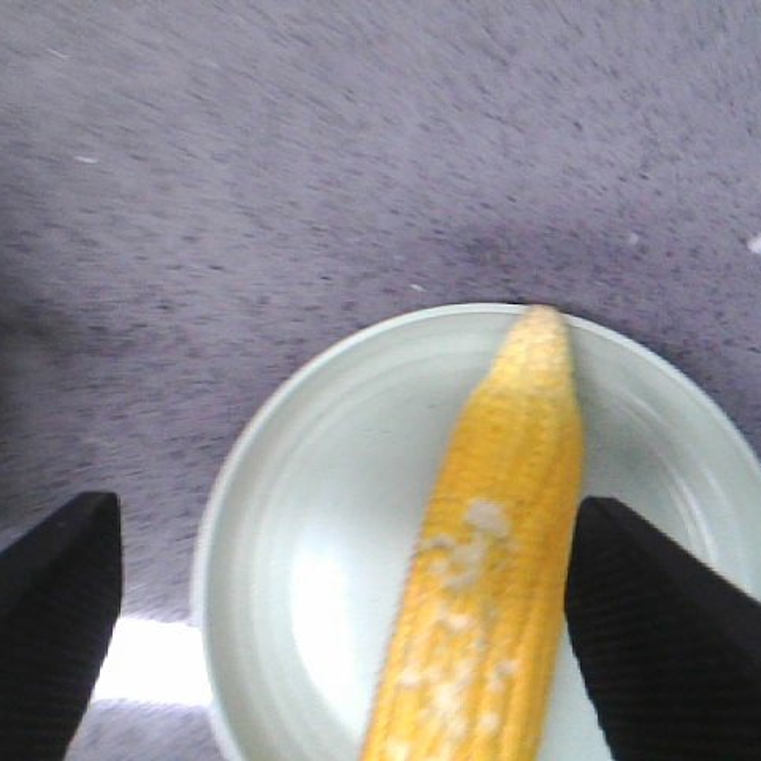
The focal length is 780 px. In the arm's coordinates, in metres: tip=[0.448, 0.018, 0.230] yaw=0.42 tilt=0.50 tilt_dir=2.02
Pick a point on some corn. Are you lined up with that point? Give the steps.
Corn: pixel (465, 682)
Spot straight below the gripper: (355, 497)
Gap right in the picture ≈ 0.033 m
Gap up in the picture ≈ -0.050 m
Picture right, in the arm's axes = (cos(yaw), sin(yaw)) = (cos(0.42), sin(0.42)) = (0.913, 0.408)
Picture up, in the arm's axes = (-sin(yaw), cos(yaw)) = (-0.408, 0.913)
Move = gap right × picture right + gap up × picture up = 0.033 × (0.913, 0.408) + (-0.050) × (-0.408, 0.913) = (0.051, -0.032) m
New position = tip + move = (0.448, 0.018) + (0.051, -0.032) = (0.499, -0.014) m
Length of the move = √(0.051² + (-0.032)²) = 0.060 m
Lined up (within 0.02 m)? 0.060 ≥ 0.02, so no
